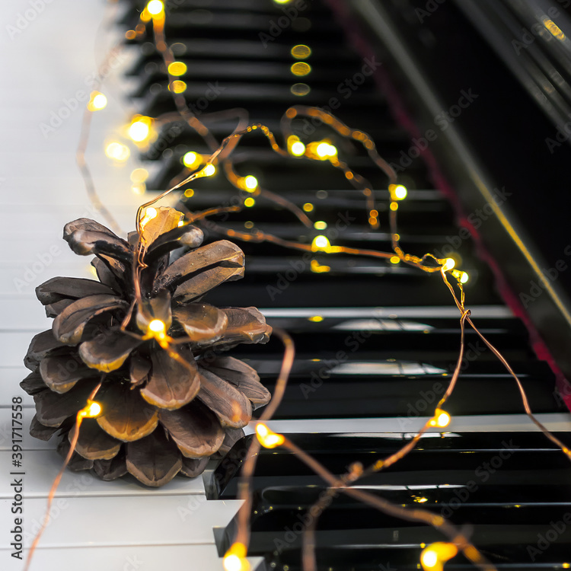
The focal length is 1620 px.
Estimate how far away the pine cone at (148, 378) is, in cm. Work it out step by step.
Endpoints: (148, 207), (150, 487)
Real size ≈ 6.4 cm
Size in the image = √((150 − 148)² + (487 − 207)²) = 280 px
Depth = focal length × real size ÷ size in the image = 1620 × 6.4 ÷ 280 = 37.0 cm
